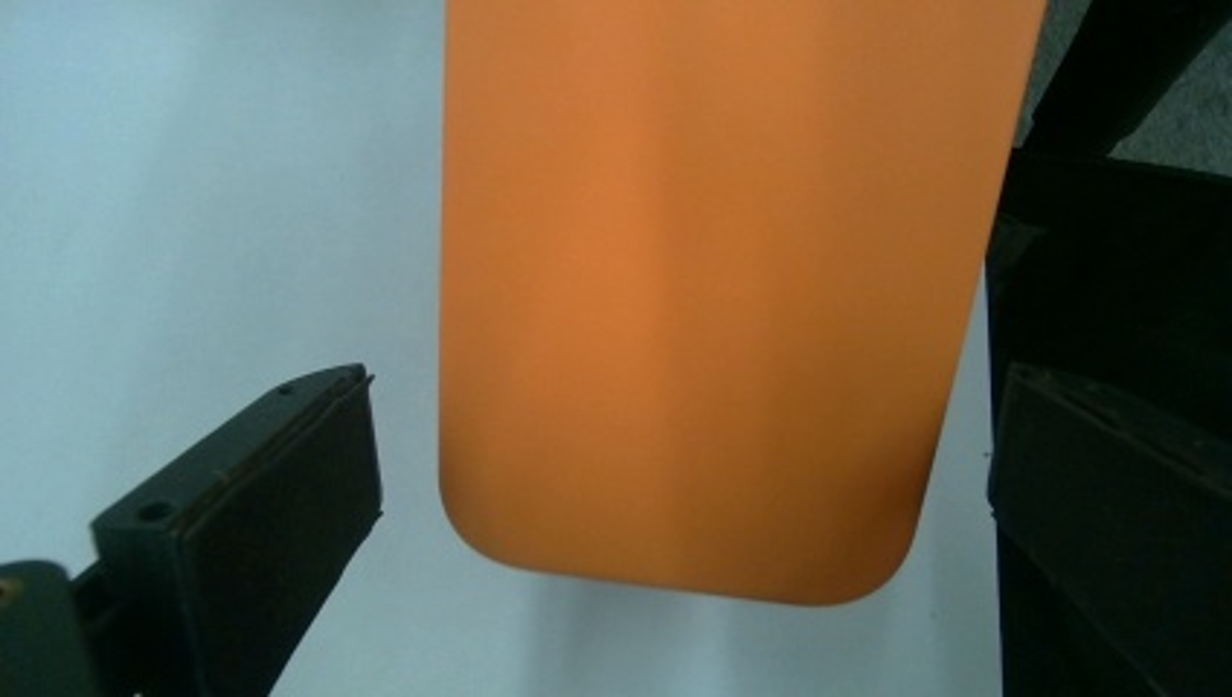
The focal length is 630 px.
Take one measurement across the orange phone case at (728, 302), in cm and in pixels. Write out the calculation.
True size ≈ 6.9 cm
Edge pixels: (443, 302), (969, 302)
Apparent size = 969 − 443 = 526 px
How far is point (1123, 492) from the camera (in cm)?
7.4
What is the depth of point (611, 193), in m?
0.076
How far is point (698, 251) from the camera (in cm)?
7.6
